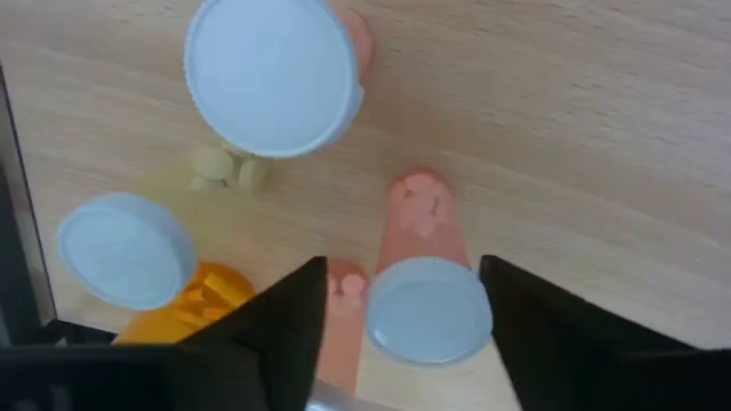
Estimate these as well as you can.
[request] Give me the fingertip distance to the white cap located at x=270, y=53.
[reply] Around 7.5 cm
